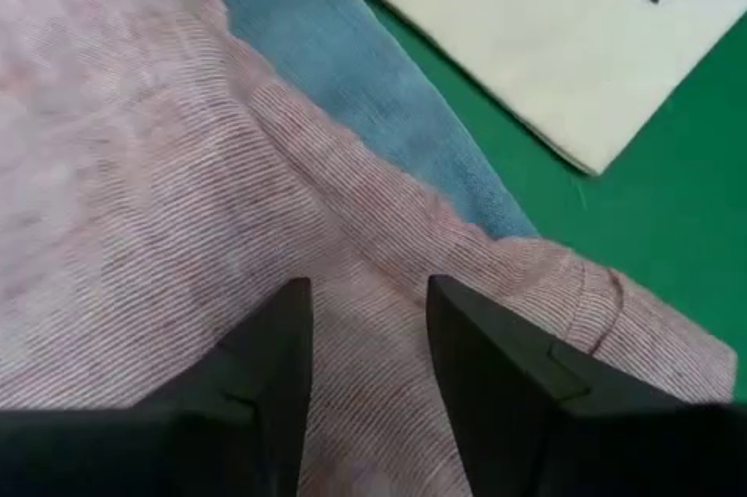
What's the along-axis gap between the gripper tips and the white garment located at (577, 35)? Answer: 0.11 m
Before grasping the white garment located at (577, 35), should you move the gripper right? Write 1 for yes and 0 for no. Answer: 1
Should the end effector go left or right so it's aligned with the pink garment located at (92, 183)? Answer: left
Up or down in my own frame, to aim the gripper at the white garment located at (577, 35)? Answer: up
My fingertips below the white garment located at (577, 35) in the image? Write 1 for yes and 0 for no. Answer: 1
